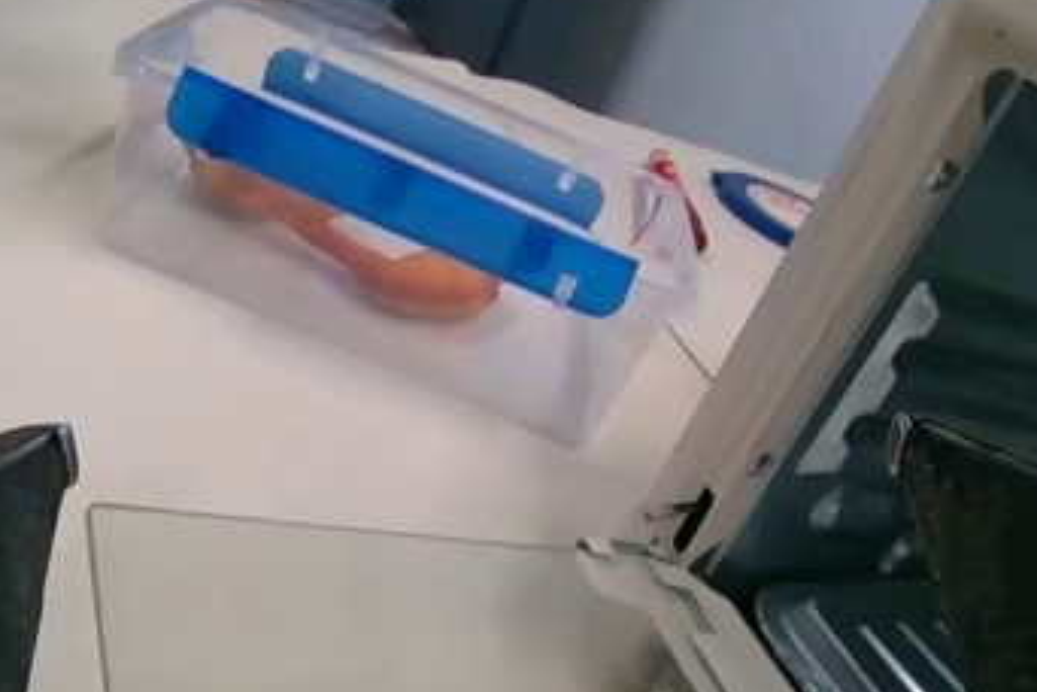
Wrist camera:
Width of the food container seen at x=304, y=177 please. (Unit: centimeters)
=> 18.8 cm
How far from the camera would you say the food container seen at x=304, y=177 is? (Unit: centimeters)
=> 37.7 cm
